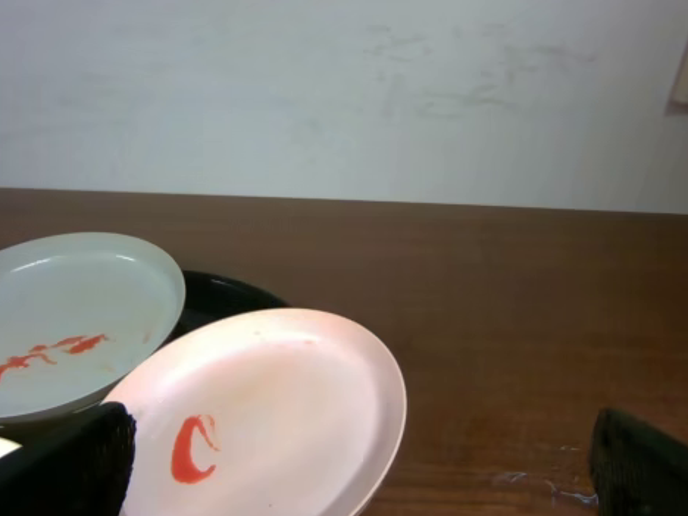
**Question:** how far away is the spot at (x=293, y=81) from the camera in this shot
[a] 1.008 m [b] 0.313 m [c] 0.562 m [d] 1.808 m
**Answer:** [c]

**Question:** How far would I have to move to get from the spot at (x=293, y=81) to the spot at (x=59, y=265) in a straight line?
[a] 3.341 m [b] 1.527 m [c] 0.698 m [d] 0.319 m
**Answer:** [d]

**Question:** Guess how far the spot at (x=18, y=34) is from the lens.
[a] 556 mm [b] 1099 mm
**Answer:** [a]

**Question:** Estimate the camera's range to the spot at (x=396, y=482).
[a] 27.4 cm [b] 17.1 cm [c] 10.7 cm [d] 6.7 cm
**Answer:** [a]

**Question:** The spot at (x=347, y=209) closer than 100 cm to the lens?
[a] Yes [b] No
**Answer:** [a]

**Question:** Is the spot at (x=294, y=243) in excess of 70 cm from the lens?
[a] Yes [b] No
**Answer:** [b]

